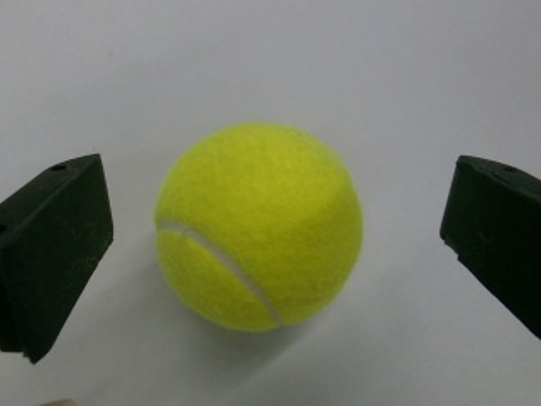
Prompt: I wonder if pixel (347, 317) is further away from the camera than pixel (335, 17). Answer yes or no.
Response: No

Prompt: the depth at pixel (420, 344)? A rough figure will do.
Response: 151 mm

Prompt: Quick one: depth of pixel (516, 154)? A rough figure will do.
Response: 201 mm

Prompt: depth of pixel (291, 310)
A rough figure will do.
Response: 100 mm

